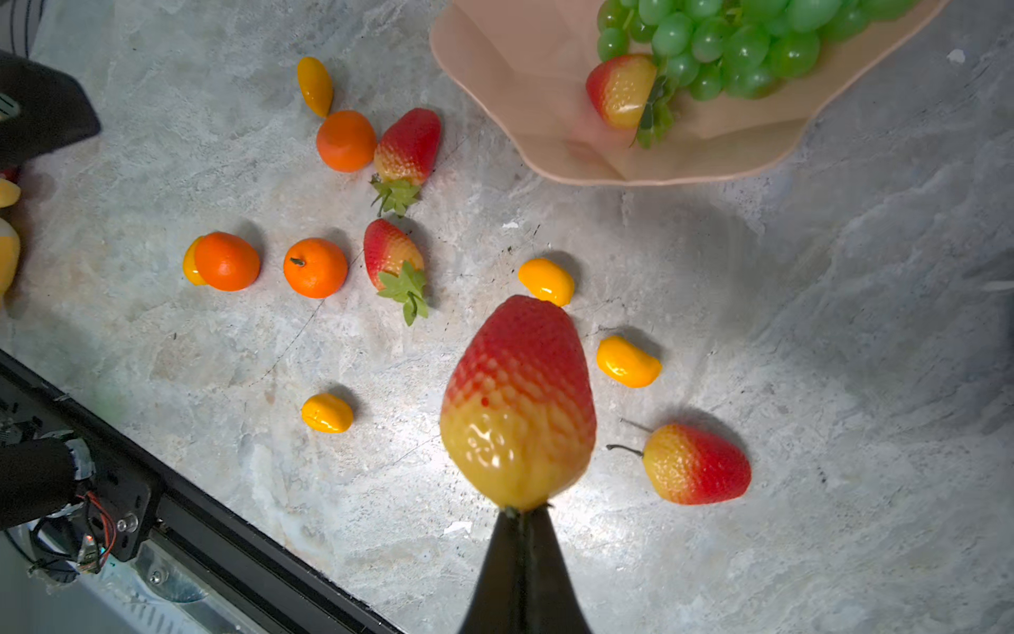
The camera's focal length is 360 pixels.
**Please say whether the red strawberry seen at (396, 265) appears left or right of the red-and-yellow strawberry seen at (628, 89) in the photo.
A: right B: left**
B

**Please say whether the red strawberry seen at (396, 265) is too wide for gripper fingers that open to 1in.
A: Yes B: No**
A

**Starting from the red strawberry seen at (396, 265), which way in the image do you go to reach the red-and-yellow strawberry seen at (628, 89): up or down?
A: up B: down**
A

